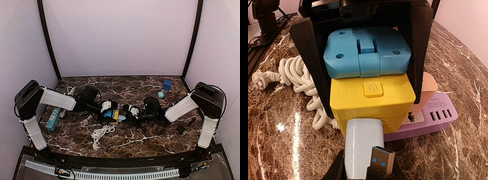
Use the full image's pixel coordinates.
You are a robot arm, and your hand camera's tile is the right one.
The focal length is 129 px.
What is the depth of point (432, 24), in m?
0.496
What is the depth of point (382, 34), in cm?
9.6
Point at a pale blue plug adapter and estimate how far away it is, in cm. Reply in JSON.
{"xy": [360, 146], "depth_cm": 7.5}
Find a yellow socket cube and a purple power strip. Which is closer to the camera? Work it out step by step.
Yellow socket cube: at (372, 101), depth ≈ 8.0 cm
Purple power strip: at (435, 116), depth ≈ 14.5 cm
Comparison: 8.0 < 14.5
Closer: yellow socket cube
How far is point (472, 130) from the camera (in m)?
0.166
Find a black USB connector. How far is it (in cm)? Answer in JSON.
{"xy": [379, 161], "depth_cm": 5.7}
